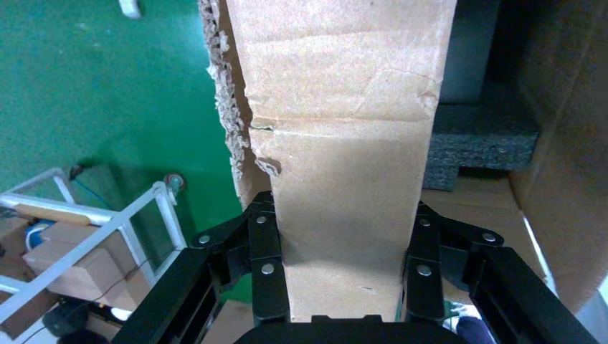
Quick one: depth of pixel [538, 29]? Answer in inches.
It's roughly 13.9 in from the lens.
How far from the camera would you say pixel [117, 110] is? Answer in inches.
I'd estimate 56.8 in.
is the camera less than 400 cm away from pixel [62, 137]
yes
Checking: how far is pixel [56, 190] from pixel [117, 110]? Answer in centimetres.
I'd say 65.0 cm.
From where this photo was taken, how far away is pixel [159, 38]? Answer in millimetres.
Somewhere near 1176 mm.
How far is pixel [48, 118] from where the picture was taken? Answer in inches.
About 63.7 in from the camera.
